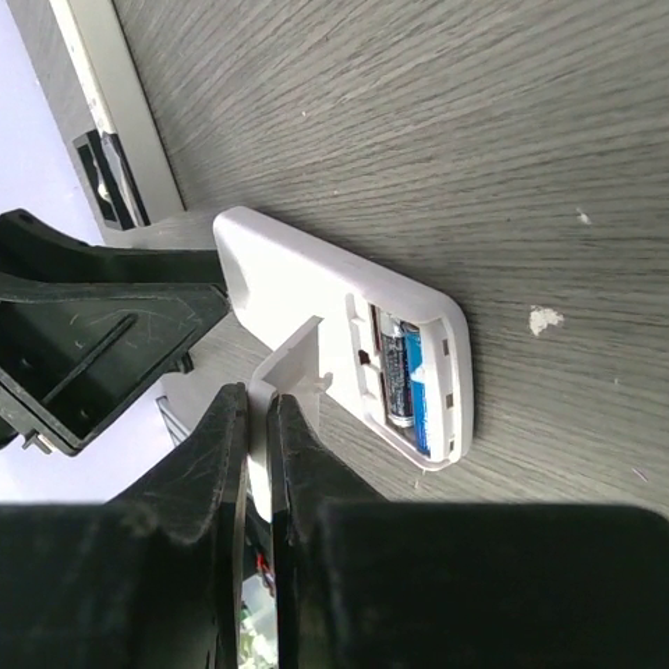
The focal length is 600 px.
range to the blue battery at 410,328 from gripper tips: 1.7 in
